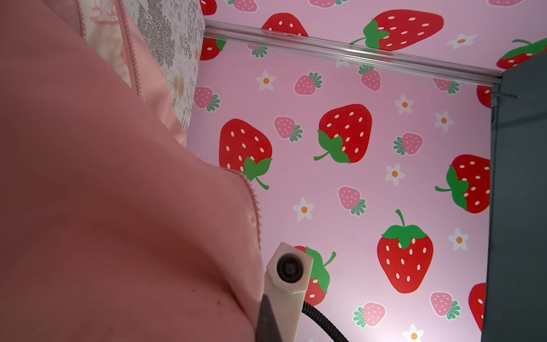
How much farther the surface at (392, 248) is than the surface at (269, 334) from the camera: 67 cm.
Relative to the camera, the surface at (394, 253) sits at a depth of 74 cm.
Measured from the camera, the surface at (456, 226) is 77 cm away.
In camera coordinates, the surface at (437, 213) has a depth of 77 cm.
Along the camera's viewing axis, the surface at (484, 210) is 79 cm out.
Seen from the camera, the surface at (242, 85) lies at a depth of 74 cm.
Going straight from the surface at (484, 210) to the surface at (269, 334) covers 96 cm.
